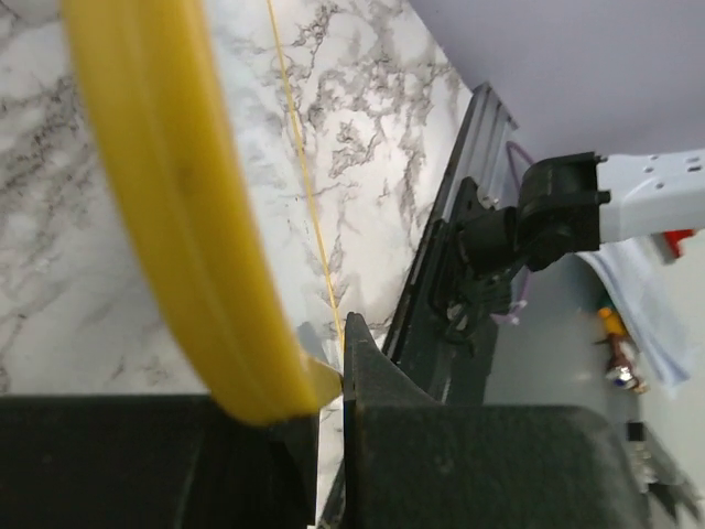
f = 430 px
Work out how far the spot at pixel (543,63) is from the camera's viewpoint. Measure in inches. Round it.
23

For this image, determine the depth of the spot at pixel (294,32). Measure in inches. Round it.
15

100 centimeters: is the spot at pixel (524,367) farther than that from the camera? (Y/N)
N

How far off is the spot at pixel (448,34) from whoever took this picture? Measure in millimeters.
594

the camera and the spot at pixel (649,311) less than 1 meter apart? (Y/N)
Y

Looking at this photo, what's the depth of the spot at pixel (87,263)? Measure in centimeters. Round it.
22

